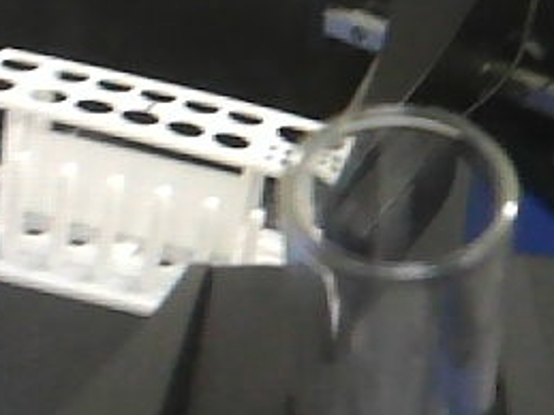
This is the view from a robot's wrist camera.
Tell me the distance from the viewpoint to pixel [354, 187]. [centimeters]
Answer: ~11 centimeters
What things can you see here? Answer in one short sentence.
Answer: I can see a white rack with holes, a clear round-mouthed container, dark gripper parts and something blue.
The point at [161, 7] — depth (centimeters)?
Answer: ~124 centimeters
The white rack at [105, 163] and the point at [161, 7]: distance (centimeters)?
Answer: ~65 centimeters
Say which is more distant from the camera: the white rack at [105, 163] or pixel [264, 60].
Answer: pixel [264, 60]
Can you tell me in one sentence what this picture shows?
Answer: A blurry close-up shows an open, clear cylindrical vessel in front of dark gripper parts, with a white holed rack standing on a dark surface behind it.
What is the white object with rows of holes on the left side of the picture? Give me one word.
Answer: Rack
